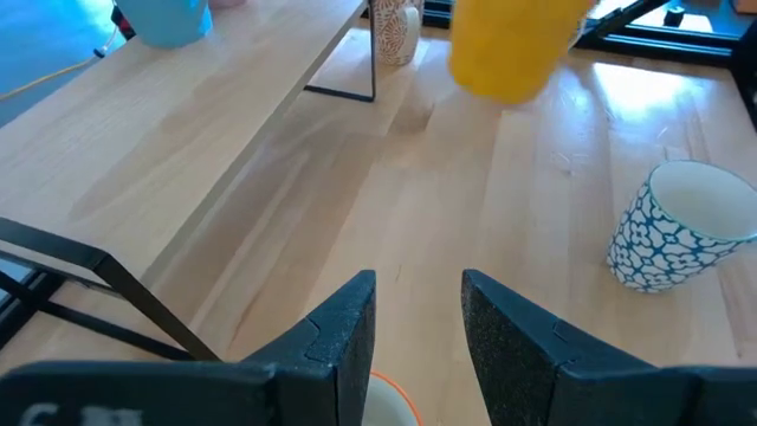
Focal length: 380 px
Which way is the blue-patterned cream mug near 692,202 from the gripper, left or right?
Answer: right
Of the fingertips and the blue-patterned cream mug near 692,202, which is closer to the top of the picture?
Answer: the blue-patterned cream mug near 692,202
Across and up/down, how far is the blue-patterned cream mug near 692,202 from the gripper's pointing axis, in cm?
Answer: 25.9 cm right / 4.5 cm down
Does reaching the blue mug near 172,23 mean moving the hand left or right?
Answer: left
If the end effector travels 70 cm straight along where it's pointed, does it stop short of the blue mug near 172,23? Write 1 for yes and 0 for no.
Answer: 0
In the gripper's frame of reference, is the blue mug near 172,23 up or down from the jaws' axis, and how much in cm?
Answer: 10.5 cm up
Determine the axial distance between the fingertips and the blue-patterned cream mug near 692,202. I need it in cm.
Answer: 21.8 cm
